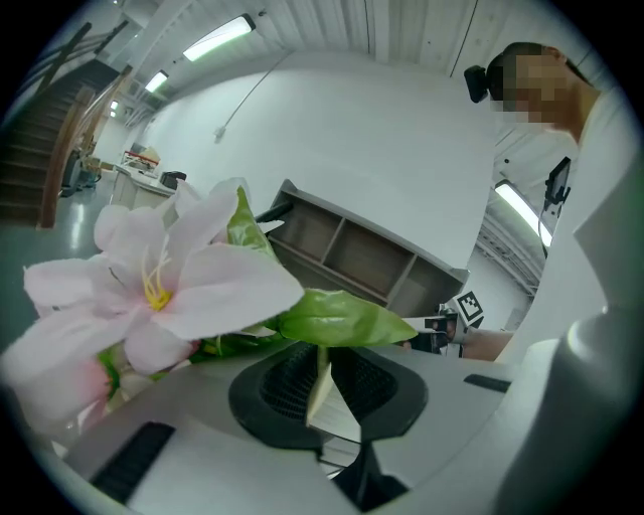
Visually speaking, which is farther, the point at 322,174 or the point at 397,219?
the point at 322,174

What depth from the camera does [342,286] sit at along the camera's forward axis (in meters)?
0.71

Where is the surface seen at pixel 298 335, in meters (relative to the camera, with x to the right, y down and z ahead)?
(-0.015, 0.046, 0.084)

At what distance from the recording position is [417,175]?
25.93 inches

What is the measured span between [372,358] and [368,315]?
2.4 centimetres

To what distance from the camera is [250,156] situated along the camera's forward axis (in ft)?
2.84

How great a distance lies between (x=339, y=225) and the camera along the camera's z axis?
0.58m

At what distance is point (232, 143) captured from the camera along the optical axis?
0.90 metres

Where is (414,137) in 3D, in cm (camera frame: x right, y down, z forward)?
(51.9, -69.4, 65.2)

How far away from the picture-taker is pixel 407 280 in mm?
655

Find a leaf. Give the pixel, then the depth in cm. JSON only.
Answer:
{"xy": [342, 316], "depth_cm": 8.3}

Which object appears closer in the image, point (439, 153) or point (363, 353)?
point (363, 353)

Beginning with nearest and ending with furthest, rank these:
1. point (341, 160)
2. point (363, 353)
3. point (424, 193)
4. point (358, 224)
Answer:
1. point (363, 353)
2. point (358, 224)
3. point (424, 193)
4. point (341, 160)

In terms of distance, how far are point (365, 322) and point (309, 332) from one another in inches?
1.28

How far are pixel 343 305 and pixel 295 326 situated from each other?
0.102 feet

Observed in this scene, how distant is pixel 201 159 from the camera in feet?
3.19

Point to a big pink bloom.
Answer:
(162,293)

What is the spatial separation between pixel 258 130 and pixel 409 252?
1255 millimetres

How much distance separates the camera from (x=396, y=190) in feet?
2.24
